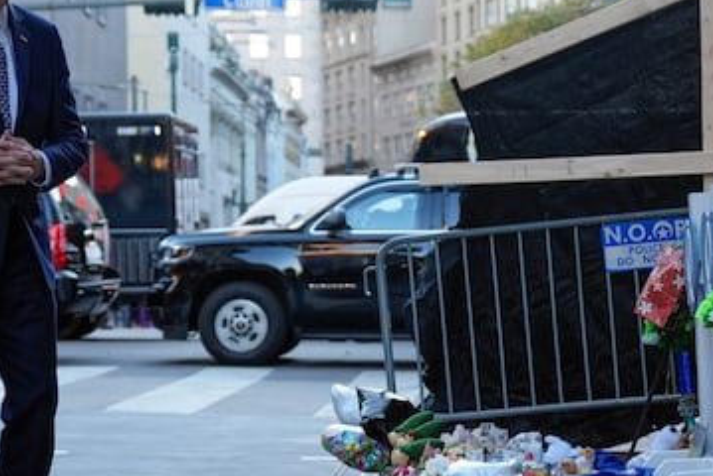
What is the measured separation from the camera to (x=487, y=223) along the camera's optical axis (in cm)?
884

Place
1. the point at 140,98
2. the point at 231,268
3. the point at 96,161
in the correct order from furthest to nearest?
the point at 140,98
the point at 96,161
the point at 231,268

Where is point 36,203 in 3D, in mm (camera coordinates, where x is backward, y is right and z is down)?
(-5745, -905, -98)

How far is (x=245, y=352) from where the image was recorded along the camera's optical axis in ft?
61.3

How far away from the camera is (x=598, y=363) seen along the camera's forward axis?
876cm

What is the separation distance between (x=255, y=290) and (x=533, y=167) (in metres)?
10.5

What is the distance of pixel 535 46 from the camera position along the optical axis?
863cm

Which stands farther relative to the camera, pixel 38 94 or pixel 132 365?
pixel 132 365

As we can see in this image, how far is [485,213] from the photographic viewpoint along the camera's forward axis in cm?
883

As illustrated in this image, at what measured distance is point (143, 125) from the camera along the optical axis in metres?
31.3

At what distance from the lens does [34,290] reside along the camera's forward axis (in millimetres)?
5631

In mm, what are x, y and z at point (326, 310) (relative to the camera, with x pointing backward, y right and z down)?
(-18552, -272, 662)

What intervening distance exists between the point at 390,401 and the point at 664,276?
1485 millimetres

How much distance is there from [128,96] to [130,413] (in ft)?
145

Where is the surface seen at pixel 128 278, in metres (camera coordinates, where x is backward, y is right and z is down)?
(-28.97, -3.26, 0.58)

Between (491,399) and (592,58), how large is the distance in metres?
1.53

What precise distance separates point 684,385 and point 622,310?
3.58ft

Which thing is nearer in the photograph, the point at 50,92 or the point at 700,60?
the point at 50,92

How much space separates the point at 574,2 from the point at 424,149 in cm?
5008

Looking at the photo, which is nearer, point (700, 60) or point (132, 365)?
point (700, 60)

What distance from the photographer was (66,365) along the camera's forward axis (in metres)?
18.8

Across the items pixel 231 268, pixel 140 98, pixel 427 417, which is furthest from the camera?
pixel 140 98

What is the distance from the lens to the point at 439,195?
18284 mm
